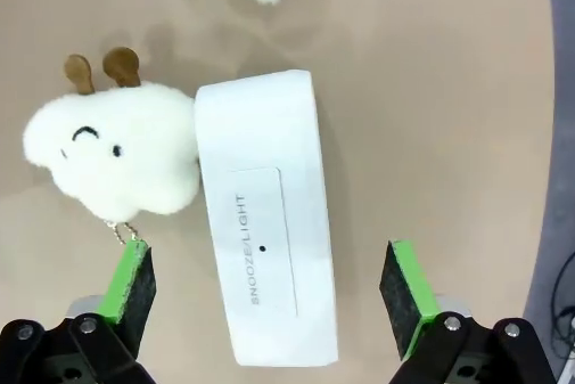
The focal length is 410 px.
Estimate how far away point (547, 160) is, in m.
0.208
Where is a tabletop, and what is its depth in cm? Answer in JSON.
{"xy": [437, 33], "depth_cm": 20.7}
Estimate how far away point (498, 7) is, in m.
0.201
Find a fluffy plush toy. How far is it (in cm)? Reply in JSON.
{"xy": [112, 164], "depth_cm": 18.8}
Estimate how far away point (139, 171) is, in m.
0.189
